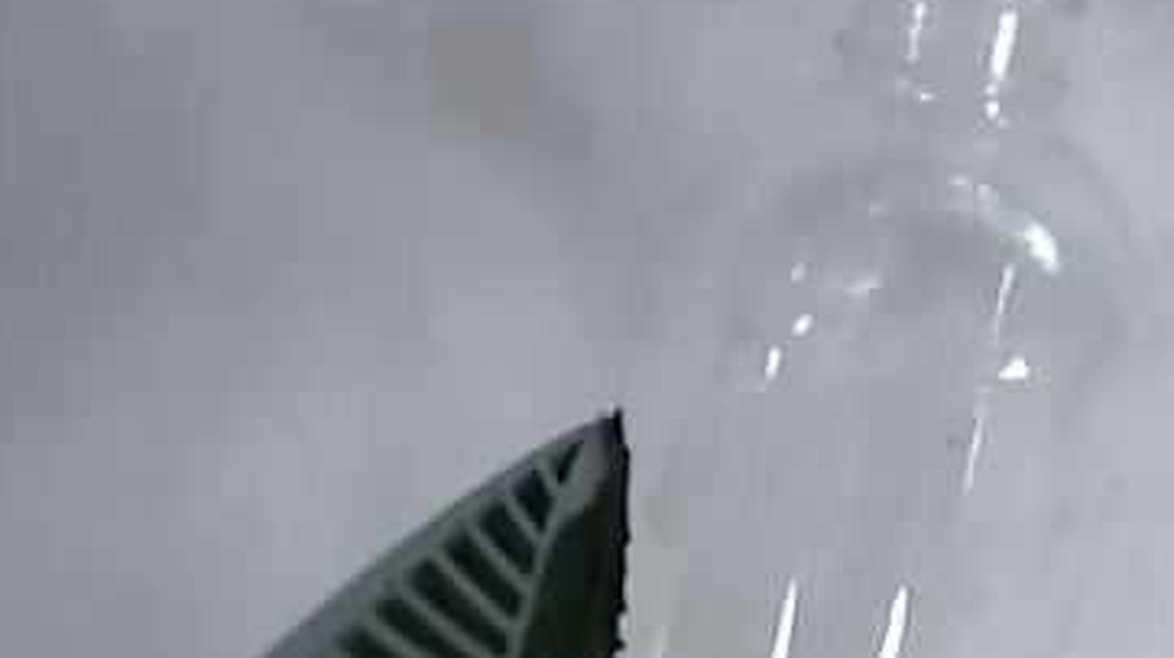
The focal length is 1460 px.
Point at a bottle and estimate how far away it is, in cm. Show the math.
Pixel: (864, 504)
Edge pixels: (652, 450), (1078, 534)
Span in the image = sqrt((1078 - 652)^2 + (534 - 450)^2) = 434 px
Physical span ≈ 4.7 cm
Distance from the camera = focal length * physical span / span in the image = 1460 * 4.7 / 434 = 15.8 cm
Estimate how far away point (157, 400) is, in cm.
14.9
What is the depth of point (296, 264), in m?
0.146
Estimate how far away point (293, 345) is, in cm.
14.9
